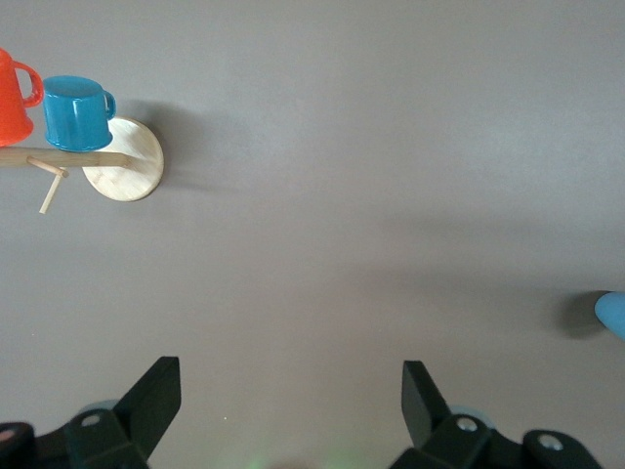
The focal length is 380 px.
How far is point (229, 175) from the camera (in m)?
0.60
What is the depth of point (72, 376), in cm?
68.5
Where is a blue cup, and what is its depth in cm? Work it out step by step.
Pixel: (79, 109)
Edge pixels: (79, 77), (79, 151)
Apparent size = 151 - 77 = 74 px
Actual size ≈ 8.9 cm
Depth = focal length × actual size / apparent size = 380 × 8.9 / 74 = 45.7 cm
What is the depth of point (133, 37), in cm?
57.0
